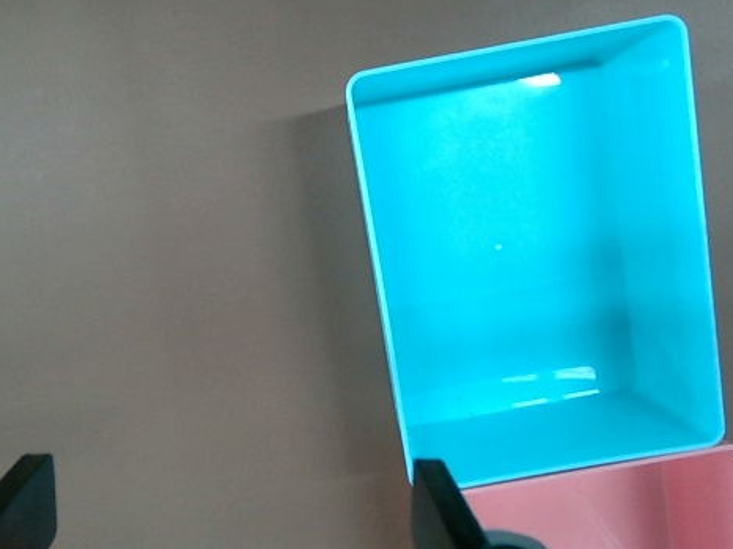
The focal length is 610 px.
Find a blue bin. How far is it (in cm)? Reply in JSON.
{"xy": [532, 176], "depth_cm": 54.2}
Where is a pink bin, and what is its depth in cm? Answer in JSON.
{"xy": [675, 515], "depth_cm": 55.7}
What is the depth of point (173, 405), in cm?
56.5
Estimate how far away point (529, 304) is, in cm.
55.4
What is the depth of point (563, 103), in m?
0.535
